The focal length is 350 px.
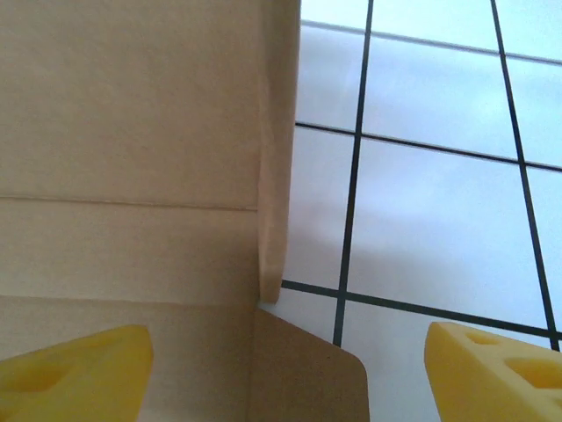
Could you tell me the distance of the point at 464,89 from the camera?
0.234m

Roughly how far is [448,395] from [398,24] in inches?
10.53

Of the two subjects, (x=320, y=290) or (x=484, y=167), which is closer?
(x=320, y=290)

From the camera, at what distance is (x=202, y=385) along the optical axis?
145 mm

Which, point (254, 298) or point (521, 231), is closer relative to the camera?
point (254, 298)

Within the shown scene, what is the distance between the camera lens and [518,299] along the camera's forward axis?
0.168m

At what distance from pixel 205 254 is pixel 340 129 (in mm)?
111

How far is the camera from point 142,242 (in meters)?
0.173

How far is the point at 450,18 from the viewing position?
0.887 ft

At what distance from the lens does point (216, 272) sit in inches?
6.60

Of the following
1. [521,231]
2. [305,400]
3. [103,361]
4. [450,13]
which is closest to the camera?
[103,361]

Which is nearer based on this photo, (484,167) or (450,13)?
(484,167)

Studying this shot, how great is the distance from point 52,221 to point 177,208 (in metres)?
0.064

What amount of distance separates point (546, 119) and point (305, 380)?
0.738ft

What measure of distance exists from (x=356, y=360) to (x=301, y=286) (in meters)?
0.041

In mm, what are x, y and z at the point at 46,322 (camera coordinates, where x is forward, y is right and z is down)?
(154, -105, 48)

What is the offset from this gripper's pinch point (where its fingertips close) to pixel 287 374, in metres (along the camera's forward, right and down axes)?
(0.052, 0.001, 0.033)

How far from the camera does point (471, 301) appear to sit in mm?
167

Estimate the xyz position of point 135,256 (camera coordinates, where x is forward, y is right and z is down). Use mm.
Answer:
(170, -71, 20)

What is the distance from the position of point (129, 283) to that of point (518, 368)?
152mm

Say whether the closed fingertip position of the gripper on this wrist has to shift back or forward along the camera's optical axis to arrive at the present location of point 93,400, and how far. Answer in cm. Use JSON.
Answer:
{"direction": "back", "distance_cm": 2.5}

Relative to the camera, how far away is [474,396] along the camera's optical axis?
0.071 metres

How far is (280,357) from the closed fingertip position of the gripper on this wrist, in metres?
0.062

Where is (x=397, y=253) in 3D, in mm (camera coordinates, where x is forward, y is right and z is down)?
(176, 59, 20)

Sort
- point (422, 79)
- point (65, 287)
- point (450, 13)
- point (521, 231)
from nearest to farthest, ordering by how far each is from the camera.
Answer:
point (65, 287), point (521, 231), point (422, 79), point (450, 13)

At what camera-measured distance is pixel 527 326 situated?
0.531 ft

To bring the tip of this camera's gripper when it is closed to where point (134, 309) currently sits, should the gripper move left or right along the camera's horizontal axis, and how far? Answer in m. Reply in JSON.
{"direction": "left", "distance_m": 0.069}
